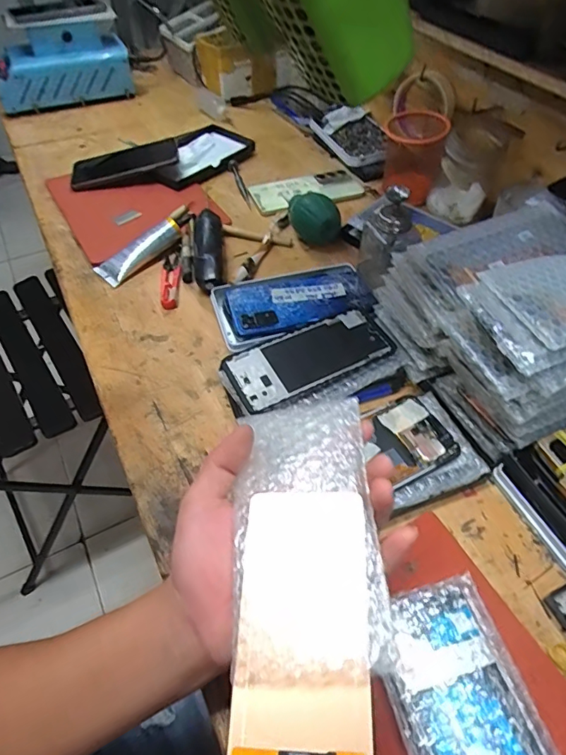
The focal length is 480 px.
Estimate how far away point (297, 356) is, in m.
0.466
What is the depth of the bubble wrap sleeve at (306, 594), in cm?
28.9
